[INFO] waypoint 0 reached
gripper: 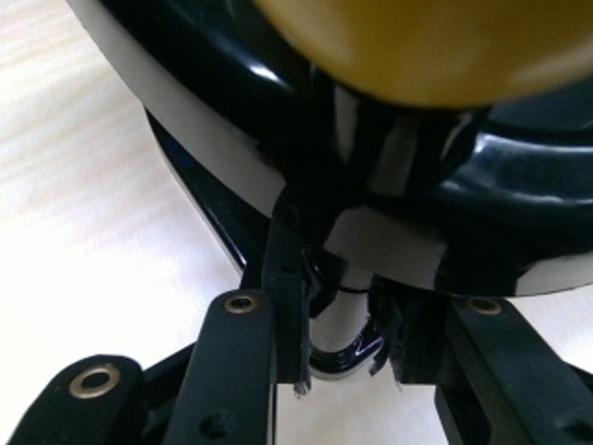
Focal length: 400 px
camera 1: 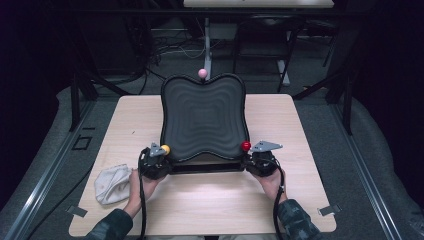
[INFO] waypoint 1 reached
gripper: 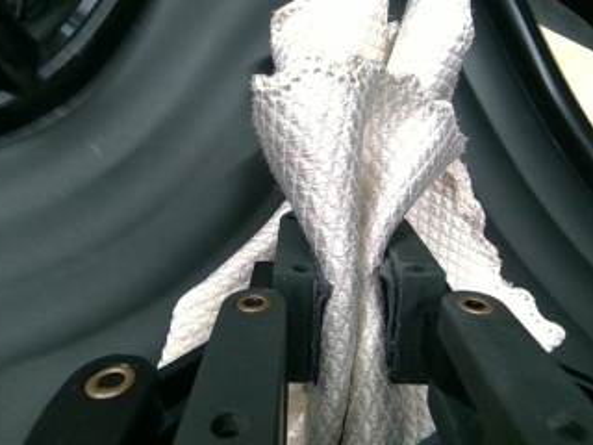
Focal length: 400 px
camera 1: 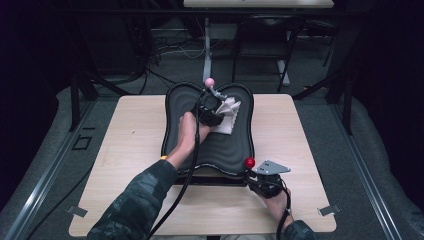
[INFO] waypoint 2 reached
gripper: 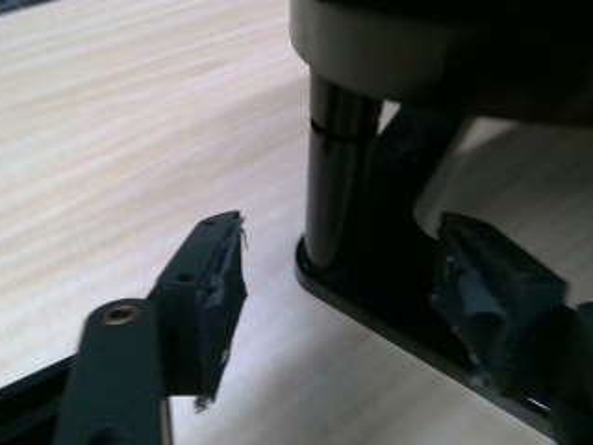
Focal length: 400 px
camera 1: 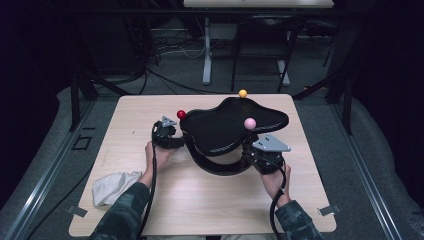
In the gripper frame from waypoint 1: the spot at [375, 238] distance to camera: 0.090 m.
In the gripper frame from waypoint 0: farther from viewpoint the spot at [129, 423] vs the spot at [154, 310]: The spot at [154, 310].
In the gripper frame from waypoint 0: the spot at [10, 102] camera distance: 0.191 m.
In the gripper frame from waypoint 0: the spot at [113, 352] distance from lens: 0.138 m.
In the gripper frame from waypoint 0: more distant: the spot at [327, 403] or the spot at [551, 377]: The spot at [327, 403].
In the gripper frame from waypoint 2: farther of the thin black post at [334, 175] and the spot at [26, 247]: The spot at [26, 247].
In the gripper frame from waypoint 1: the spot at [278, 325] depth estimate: 0.067 m.
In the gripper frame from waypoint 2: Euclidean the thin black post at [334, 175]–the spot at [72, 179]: 0.136 m.
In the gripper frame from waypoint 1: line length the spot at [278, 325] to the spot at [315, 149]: 0.036 m.
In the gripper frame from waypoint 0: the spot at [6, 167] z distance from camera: 0.174 m.
